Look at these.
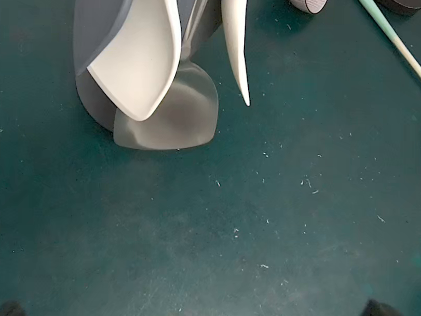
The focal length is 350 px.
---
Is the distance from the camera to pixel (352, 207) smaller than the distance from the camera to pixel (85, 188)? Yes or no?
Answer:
No
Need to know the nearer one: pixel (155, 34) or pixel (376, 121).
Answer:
That's pixel (155, 34).
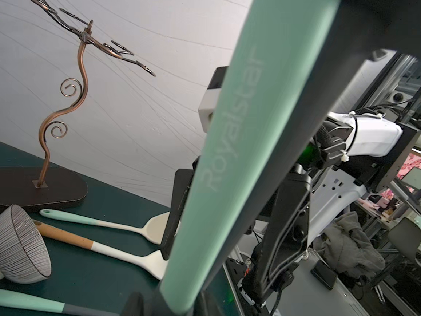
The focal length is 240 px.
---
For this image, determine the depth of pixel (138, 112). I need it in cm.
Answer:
The depth is 63 cm.
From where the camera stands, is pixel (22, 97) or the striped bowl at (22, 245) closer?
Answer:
Going with the striped bowl at (22, 245).
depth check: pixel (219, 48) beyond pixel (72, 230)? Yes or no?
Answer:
Yes
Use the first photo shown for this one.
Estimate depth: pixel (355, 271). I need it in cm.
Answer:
Approximately 41 cm.
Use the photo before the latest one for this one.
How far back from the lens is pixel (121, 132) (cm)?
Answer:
Roughly 32 cm.
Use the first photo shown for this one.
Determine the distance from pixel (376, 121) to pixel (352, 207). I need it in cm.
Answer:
The distance is about 13 cm.
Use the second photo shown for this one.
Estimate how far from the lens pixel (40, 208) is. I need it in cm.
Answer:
Depth: 42 cm.
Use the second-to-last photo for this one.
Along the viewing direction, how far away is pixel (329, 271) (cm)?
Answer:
Maybe 40 cm.
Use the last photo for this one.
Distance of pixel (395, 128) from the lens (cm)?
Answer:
Around 48 cm.
